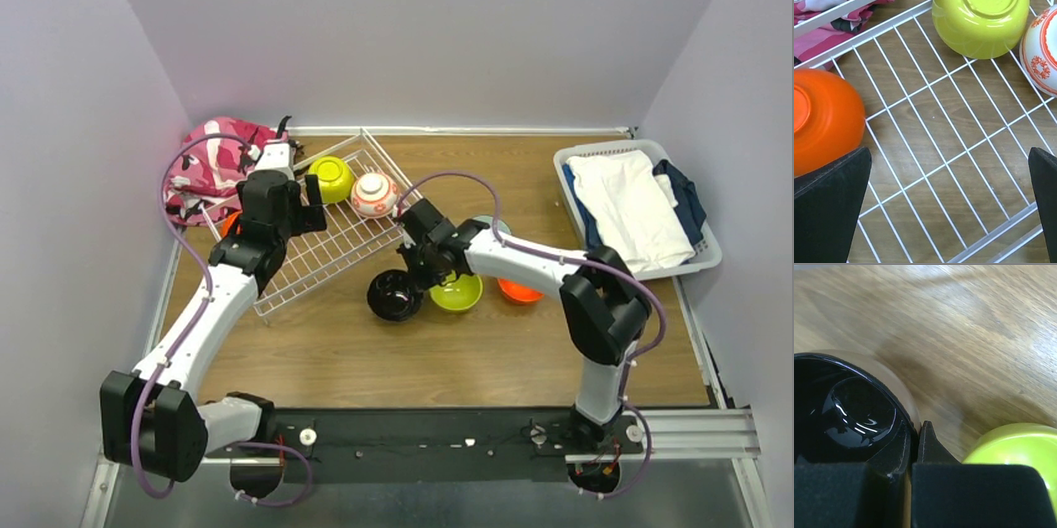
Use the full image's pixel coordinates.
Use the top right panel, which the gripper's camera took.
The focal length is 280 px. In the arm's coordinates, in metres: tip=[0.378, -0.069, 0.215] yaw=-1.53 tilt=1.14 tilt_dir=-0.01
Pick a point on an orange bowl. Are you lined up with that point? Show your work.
Orange bowl: at (805, 120)
Going straight down, the gripper lands at: (940, 177)
Error right in the picture ≈ -0.118 m
Error up in the picture ≈ 0.041 m
Picture right, in the arm's axes = (cos(yaw), sin(yaw)) = (cos(-1.53), sin(-1.53)) = (0.041, -0.999)
Picture up, in the arm's axes = (-sin(yaw), cos(yaw)) = (0.999, 0.041)
Move = error right × picture right + error up × picture up = -0.118 × (0.041, -0.999) + 0.041 × (0.999, 0.041) = (0.036, 0.120) m
New position = tip + move = (0.378, -0.069) + (0.036, 0.120) = (0.414, 0.051) m
Distance to move = √(0.036² + 0.120²) = 0.125 m
Lined up (within 0.02 m)? 0.125 ≥ 0.02, so no
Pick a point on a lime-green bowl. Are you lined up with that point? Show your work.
Lime-green bowl: at (981, 4)
Going straight down, the gripper lands at: (940, 177)
Error right in the picture ≈ 0.036 m
Error up in the picture ≈ 0.162 m
Picture right, in the arm's axes = (cos(yaw), sin(yaw)) = (cos(-1.53), sin(-1.53)) = (0.041, -0.999)
Picture up, in the arm's axes = (-sin(yaw), cos(yaw)) = (0.999, 0.041)
Move = error right × picture right + error up × picture up = 0.036 × (0.041, -0.999) + 0.162 × (0.999, 0.041) = (0.163, -0.029) m
New position = tip + move = (0.378, -0.069) + (0.163, -0.029) = (0.541, -0.098) m
Distance to move = √(0.163² + (-0.029)²) = 0.166 m
Lined up (within 0.02 m)? 0.166 ≥ 0.02, so no
